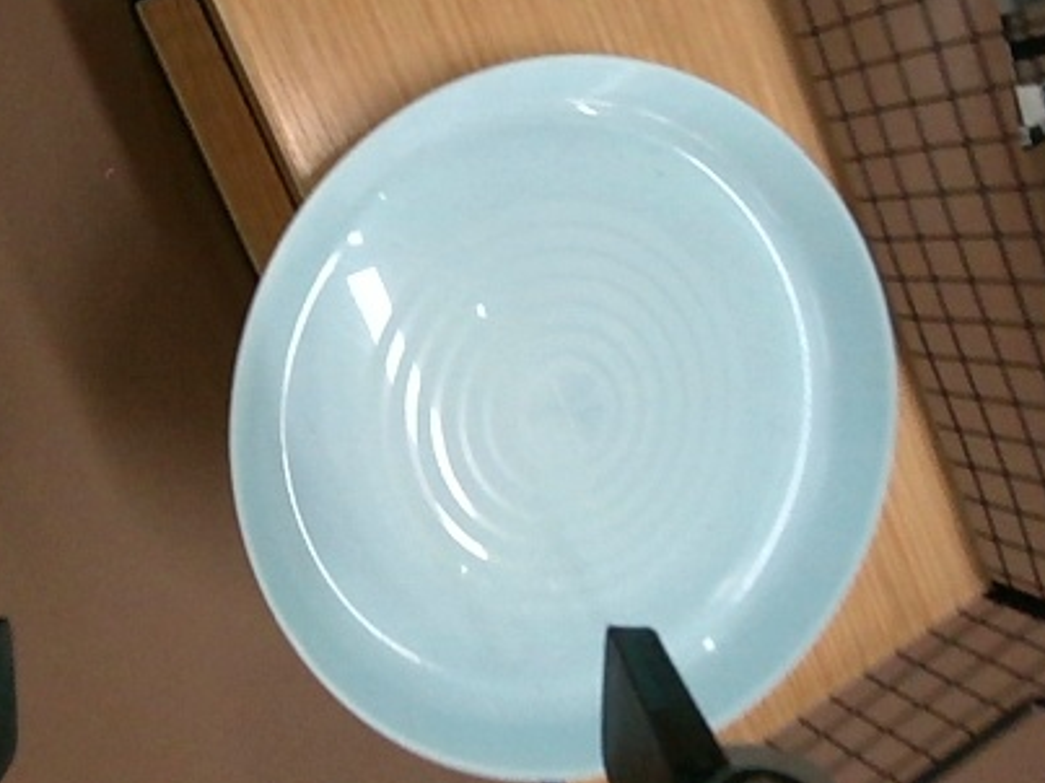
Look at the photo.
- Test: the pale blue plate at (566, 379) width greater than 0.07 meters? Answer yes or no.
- yes
